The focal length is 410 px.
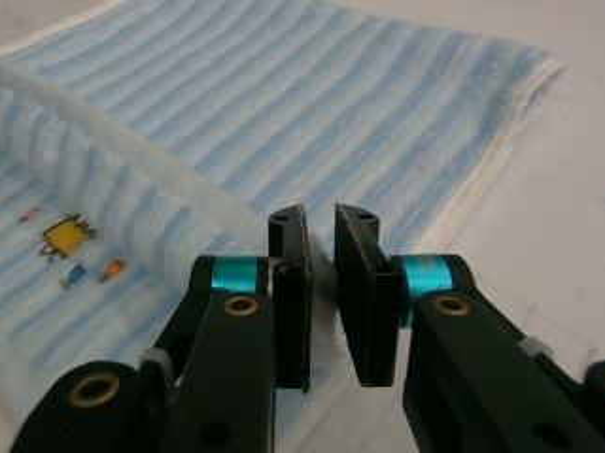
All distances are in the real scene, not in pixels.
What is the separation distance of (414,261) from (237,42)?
0.752 ft

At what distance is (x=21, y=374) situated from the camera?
0.140 m

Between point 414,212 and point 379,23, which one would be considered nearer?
point 414,212

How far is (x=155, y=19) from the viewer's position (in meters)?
0.291

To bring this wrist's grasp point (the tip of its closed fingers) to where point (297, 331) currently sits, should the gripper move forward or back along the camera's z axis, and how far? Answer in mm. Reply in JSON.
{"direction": "back", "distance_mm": 35}

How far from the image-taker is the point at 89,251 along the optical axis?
16.8 cm

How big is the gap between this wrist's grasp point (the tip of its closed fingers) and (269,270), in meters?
0.033

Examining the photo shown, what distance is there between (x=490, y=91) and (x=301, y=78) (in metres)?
0.099

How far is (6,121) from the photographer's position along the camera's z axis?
0.189 metres

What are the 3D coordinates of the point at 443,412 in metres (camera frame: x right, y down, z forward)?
(0.021, 0.028, 0.062)

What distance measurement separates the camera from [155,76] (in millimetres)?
245

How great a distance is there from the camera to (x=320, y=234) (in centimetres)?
16.3

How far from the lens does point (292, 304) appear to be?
7.6cm

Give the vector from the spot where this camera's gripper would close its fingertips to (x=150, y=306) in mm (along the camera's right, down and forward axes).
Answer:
(-59, 24, 38)

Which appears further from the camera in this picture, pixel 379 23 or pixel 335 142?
pixel 379 23

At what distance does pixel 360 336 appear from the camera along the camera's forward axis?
3.24 inches

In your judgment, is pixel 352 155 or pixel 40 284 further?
pixel 352 155

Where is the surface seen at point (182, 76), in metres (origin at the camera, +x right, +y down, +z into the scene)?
(-0.073, -0.091, 0.244)

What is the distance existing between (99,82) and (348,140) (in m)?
0.160

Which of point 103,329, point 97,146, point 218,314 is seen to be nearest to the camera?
point 218,314

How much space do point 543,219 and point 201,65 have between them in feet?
0.665

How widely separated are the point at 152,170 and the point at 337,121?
96mm

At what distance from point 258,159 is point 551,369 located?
0.152m

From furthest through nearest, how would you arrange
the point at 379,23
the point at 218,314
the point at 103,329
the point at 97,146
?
the point at 379,23, the point at 97,146, the point at 103,329, the point at 218,314

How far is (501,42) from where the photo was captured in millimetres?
224

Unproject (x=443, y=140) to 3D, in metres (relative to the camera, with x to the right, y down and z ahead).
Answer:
(0.065, -0.040, 0.196)

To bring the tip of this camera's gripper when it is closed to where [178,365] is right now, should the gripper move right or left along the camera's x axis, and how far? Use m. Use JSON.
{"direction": "left", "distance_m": 0.022}
